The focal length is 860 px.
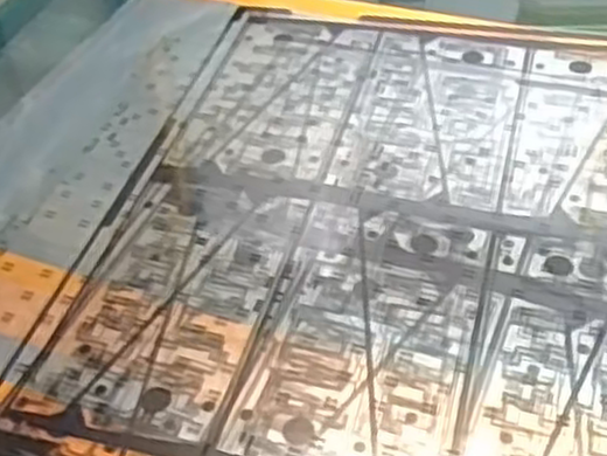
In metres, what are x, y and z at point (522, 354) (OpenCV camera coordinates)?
(0.098, 0.056, 0.385)

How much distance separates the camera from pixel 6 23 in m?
0.666

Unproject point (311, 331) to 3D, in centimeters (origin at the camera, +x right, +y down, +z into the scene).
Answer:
(0.4, 4.8, 40.4)

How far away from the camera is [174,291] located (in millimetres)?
430

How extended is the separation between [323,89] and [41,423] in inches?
10.53

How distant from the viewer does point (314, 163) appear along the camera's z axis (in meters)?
0.491

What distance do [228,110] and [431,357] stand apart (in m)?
0.222

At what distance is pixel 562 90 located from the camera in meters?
0.519

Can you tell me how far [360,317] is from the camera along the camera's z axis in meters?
0.408

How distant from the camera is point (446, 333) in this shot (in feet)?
1.304

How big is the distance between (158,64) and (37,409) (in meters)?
0.268

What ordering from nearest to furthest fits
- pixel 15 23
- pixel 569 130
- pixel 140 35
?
pixel 569 130, pixel 140 35, pixel 15 23

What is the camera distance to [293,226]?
0.455 meters

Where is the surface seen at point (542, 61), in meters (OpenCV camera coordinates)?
(0.153, -0.106, 0.541)

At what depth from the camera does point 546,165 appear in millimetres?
473

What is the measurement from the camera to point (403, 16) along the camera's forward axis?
1.942 feet

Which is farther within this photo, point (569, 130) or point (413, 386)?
point (569, 130)

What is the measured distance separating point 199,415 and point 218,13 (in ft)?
1.093

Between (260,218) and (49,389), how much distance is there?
5.44 inches

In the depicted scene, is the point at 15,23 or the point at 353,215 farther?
the point at 15,23

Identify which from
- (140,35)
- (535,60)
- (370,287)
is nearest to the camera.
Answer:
(370,287)

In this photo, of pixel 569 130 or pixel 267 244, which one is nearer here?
pixel 267 244

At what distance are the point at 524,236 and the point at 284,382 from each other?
14.5cm
